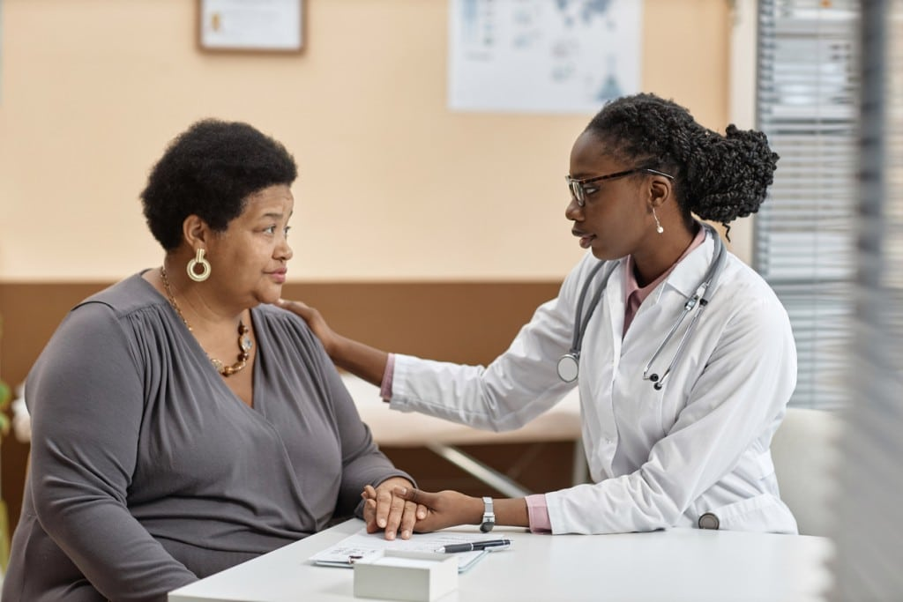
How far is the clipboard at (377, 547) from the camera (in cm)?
382.6
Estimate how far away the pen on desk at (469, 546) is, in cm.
380.7
